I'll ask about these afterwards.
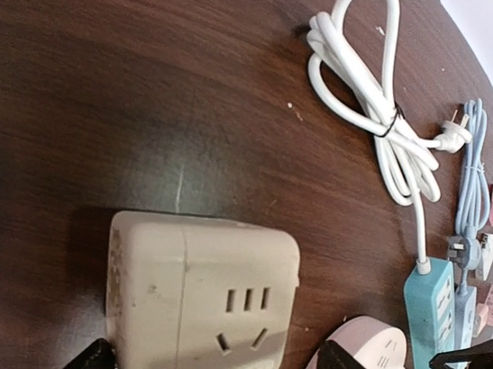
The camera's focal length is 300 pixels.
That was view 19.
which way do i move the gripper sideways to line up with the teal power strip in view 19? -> Right.
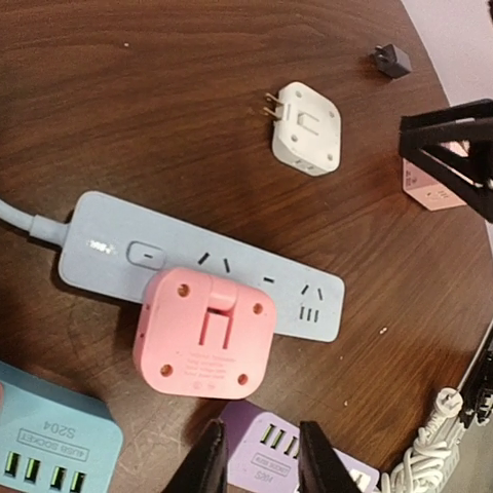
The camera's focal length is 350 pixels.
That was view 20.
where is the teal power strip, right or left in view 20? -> Left.
